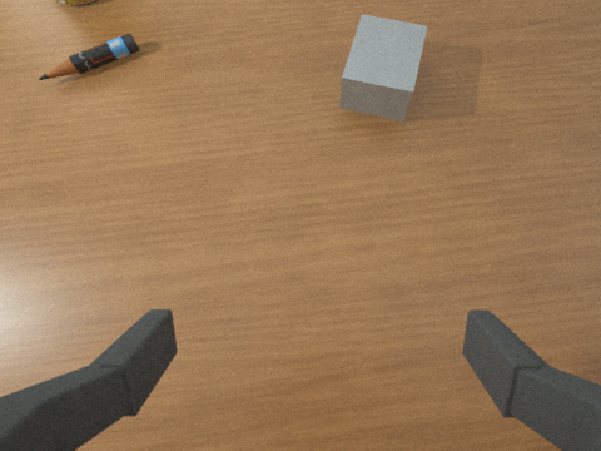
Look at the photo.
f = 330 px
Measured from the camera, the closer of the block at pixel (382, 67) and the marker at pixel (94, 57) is the block.
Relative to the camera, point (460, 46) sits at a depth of 12.7 inches.
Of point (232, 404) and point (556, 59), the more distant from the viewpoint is point (556, 59).
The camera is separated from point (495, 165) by 10.7 inches.
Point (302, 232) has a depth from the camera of 10.3 inches.
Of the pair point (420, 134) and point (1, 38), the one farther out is point (1, 38).
